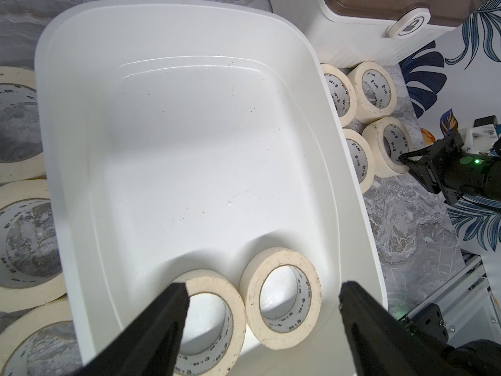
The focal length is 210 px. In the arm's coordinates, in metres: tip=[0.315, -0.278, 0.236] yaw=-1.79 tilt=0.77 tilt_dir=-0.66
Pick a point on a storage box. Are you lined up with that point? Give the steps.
Storage box: pixel (42, 97)
Going straight down, the gripper lands at: (205, 248)
Offset right in the picture ≈ -0.156 m
Offset up in the picture ≈ 0.132 m
Picture right, in the arm's axes = (cos(yaw), sin(yaw)) = (cos(-1.79), sin(-1.79)) = (-0.217, -0.976)
Picture up, in the arm's axes = (-sin(yaw), cos(yaw)) = (0.976, -0.217)
Move = offset right · picture right + offset up · picture up = -0.156 · (-0.217, -0.976) + 0.132 · (0.976, -0.217) = (0.163, 0.124) m
Goal = tip + move = (0.315, -0.278) + (0.163, 0.124) = (0.478, -0.154) m
Distance to move = √(0.163² + 0.124²) = 0.205 m
Lined up (within 0.02 m)? 0.205 ≥ 0.02, so no
